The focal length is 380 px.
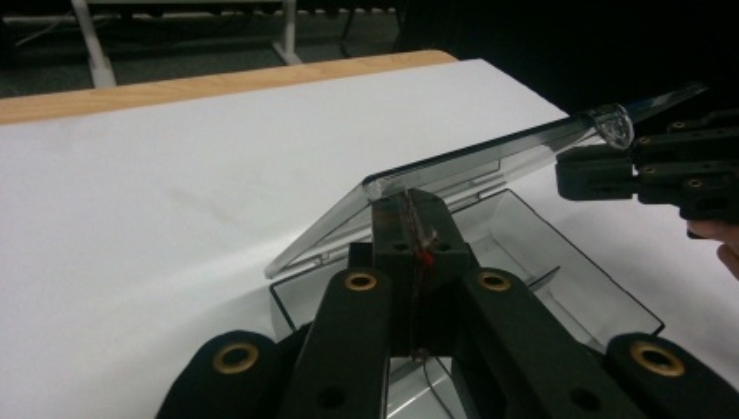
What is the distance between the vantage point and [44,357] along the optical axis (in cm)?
18.5

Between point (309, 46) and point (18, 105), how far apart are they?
1.71 meters

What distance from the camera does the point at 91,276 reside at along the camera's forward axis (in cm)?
21.8

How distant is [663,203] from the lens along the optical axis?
7.76 inches

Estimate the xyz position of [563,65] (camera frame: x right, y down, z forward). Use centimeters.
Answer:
(40.0, -29.7, 77.4)

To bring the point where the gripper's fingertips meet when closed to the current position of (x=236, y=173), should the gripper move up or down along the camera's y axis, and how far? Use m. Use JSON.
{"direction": "up", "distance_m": 0.036}

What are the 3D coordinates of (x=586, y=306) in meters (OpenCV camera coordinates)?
(0.142, 0.063, 0.247)

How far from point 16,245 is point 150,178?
0.09 meters

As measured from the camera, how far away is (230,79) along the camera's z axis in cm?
42.1

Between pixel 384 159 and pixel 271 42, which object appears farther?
pixel 271 42

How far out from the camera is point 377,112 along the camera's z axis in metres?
0.40

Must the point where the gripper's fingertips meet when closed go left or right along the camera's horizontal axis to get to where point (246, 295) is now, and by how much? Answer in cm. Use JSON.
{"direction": "left", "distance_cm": 8.4}

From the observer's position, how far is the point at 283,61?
1711 millimetres

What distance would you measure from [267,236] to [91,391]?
0.12 meters

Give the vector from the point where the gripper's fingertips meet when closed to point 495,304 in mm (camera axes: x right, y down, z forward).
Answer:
(12, 9, -48)

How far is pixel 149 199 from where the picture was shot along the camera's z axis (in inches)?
10.40

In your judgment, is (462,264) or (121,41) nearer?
(462,264)

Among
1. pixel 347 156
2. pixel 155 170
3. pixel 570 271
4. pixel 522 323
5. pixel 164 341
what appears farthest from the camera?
pixel 347 156

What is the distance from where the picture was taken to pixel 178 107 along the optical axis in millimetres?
344

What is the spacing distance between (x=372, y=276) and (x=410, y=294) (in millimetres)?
11

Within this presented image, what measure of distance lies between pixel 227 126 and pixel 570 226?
315 mm

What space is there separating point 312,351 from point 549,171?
382 mm

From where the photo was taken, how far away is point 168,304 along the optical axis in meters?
0.21

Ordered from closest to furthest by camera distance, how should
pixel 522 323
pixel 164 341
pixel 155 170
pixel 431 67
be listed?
pixel 522 323 < pixel 164 341 < pixel 155 170 < pixel 431 67

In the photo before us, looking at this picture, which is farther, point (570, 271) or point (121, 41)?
point (121, 41)

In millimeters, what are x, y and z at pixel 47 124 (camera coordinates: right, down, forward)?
(-254, -67, 296)

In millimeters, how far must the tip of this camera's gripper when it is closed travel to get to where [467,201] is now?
150
